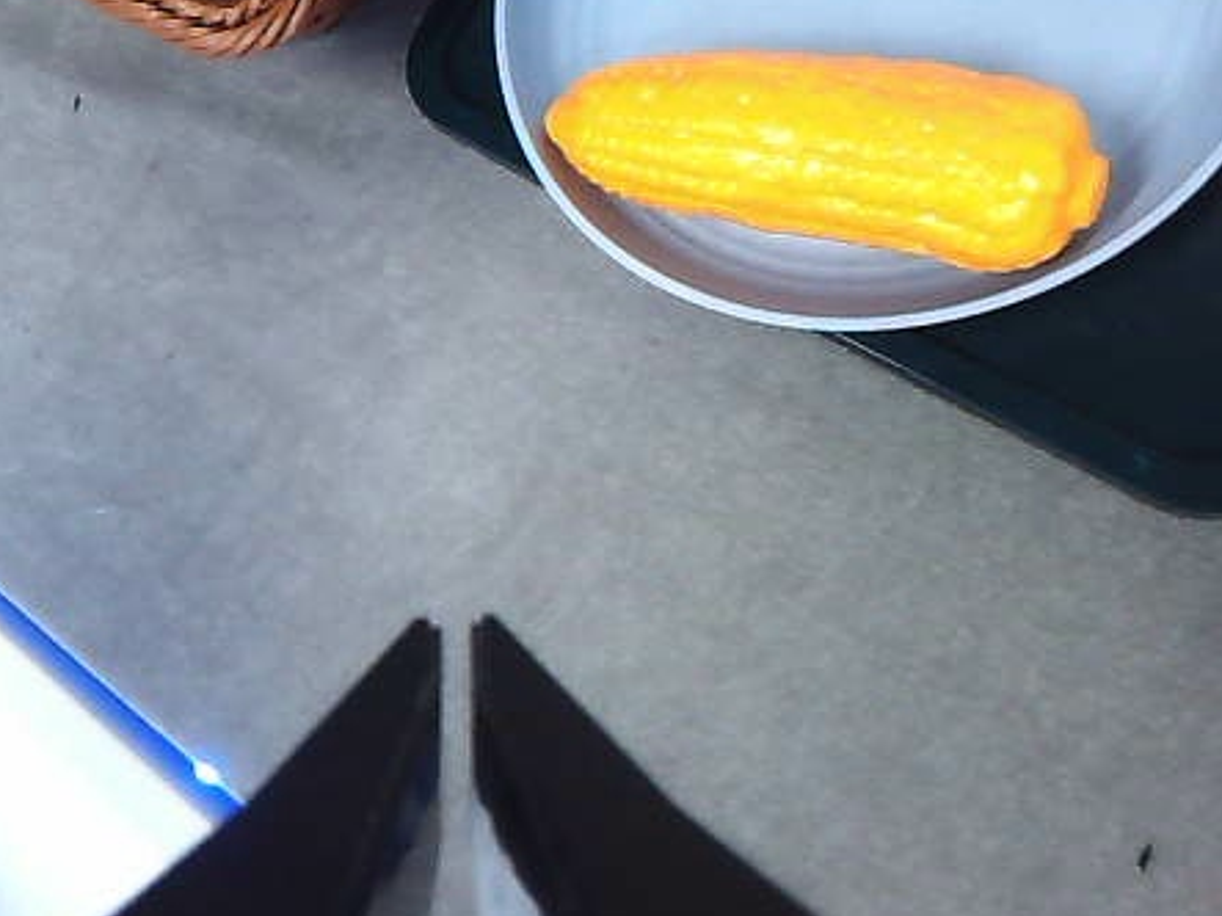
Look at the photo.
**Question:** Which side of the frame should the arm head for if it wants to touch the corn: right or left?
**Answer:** right

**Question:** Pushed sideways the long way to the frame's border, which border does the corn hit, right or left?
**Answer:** left

